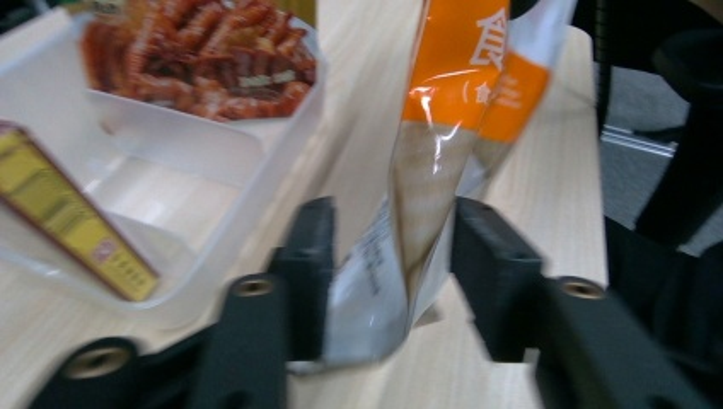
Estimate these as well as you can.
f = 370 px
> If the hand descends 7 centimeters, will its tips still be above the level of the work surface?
yes
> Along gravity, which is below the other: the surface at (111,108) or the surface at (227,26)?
the surface at (111,108)
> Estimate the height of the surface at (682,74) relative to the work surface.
5.1 centimeters
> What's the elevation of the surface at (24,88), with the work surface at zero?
7.8 centimeters
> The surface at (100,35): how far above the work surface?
9.0 centimeters
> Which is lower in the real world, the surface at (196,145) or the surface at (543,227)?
the surface at (543,227)
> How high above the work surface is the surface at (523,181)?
0.0 centimeters
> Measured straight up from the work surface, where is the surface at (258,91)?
3.3 centimeters
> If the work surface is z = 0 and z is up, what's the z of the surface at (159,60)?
7.0 centimeters
